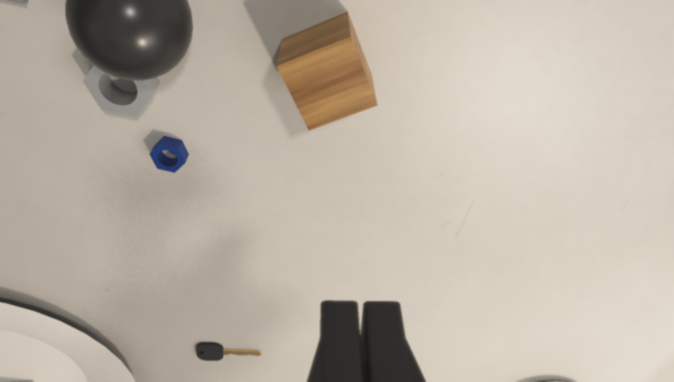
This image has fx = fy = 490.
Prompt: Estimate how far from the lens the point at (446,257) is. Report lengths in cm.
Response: The depth is 37.6 cm.

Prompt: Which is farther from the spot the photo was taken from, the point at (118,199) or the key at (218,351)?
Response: The key at (218,351) is more distant.

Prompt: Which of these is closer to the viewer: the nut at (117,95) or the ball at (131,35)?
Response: The ball.

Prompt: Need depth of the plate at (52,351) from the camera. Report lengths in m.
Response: I'd estimate 0.431 m.

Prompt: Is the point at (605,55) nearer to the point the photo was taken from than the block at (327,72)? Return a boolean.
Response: false

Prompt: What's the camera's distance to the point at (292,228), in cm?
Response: Somewhere near 35.6 cm.

